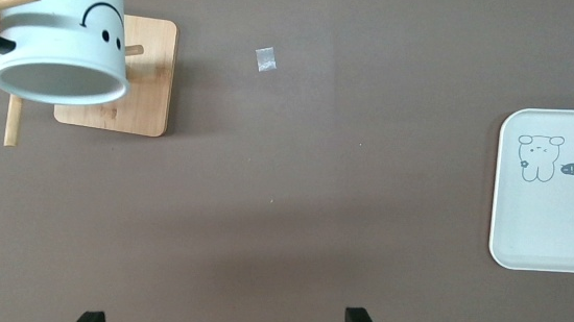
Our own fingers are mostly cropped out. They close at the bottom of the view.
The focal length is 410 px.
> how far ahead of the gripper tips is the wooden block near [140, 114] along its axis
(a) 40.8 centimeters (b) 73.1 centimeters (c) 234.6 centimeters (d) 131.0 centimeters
a
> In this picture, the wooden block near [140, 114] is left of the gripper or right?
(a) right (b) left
b
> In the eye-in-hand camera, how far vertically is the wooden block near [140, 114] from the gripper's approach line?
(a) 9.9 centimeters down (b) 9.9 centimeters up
b
